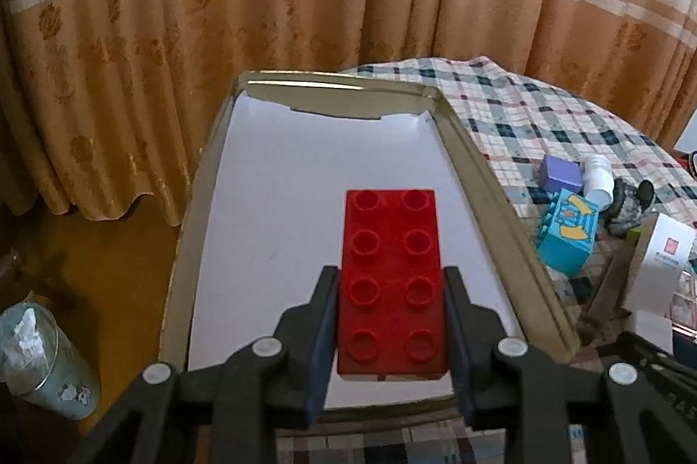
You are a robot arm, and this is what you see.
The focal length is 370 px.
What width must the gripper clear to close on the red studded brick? 3.0 centimetres.
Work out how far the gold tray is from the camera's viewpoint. 27.4 centimetres.
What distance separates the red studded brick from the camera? 10.5 centimetres.
